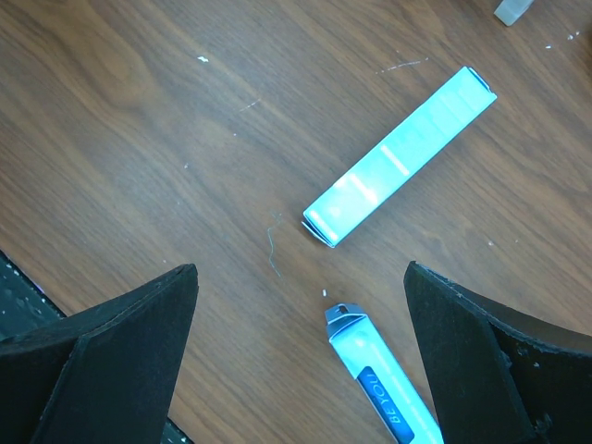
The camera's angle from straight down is 2 deg.
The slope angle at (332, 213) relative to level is 1 deg.
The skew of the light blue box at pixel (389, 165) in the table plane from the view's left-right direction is 42 deg.
